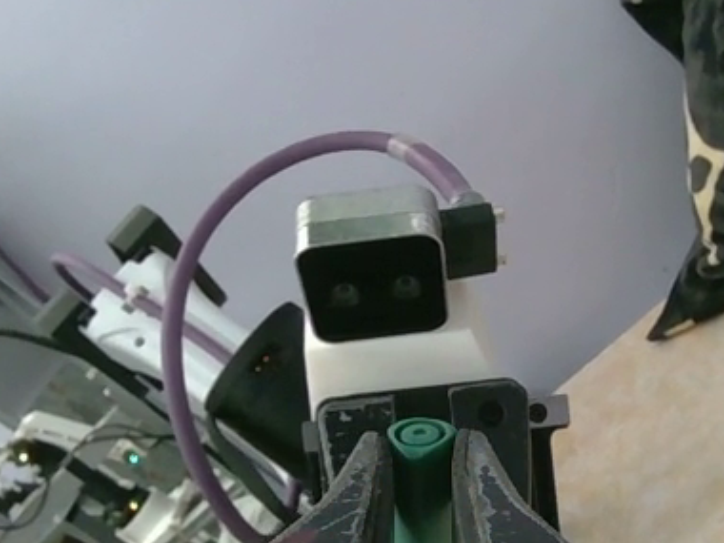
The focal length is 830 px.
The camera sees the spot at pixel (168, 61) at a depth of 806 millimetres.
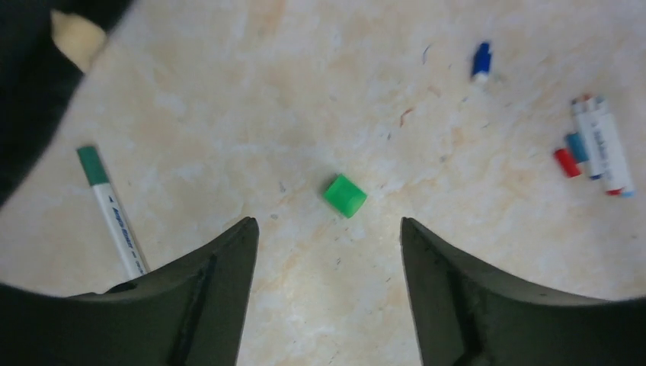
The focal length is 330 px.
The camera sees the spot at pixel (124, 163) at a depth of 255 millimetres.
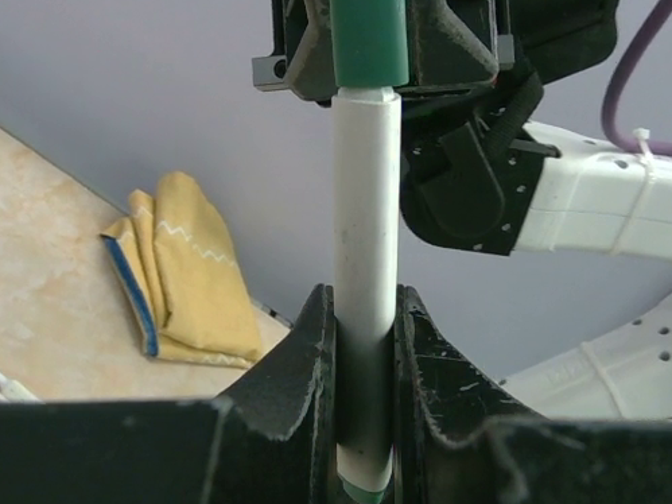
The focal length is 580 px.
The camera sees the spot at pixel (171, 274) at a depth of 539 millimetres.
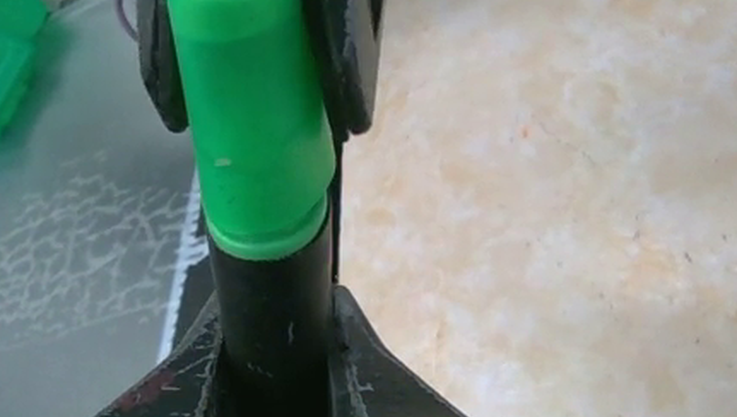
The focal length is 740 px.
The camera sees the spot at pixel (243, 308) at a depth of 100 millimetres.
